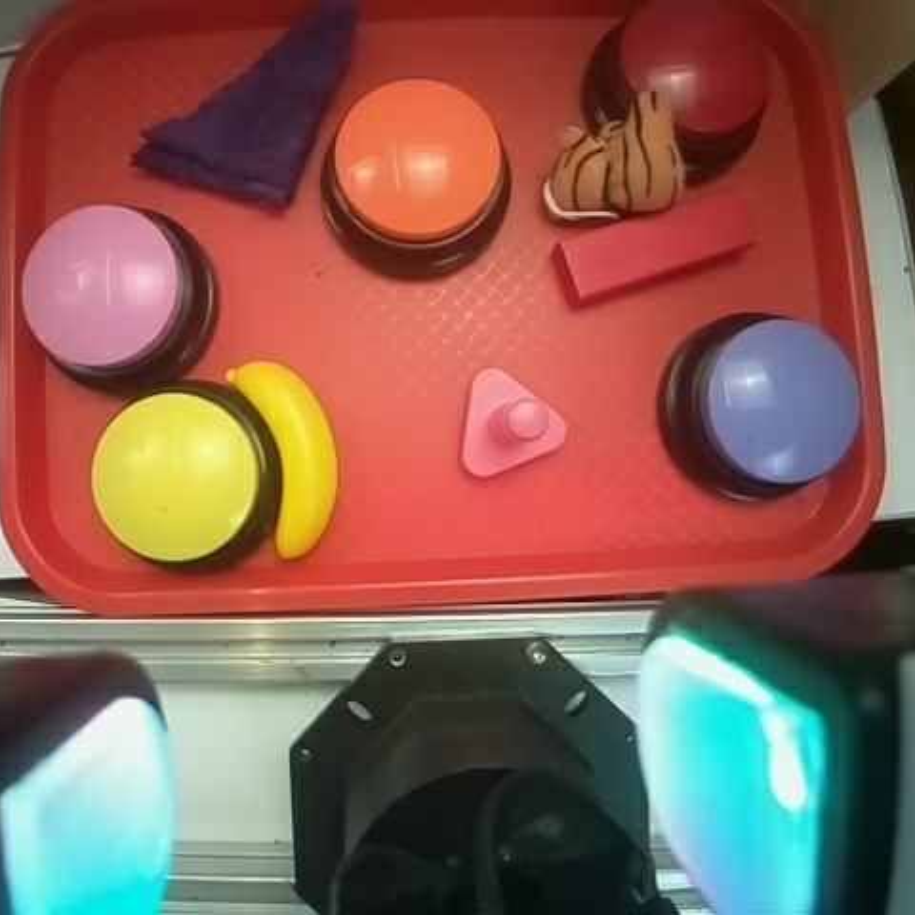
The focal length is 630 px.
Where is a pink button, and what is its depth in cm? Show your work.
Position in the image: (109, 288)
Opposite edges: (21, 287), (194, 296)
Apparent size = sqrt((194 - 21)^2 + (296 - 287)^2) = 173 px
Real size: about 7.4 cm
Depth = focal length * real size / apparent size = 630 * 7.4 / 173 = 26.9 cm
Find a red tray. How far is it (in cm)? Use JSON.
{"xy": [405, 334], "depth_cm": 29.4}
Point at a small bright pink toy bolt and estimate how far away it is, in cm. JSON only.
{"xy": [509, 422], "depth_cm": 24.0}
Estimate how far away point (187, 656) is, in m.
0.28
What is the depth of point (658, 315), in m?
0.29
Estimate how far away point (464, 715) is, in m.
0.25
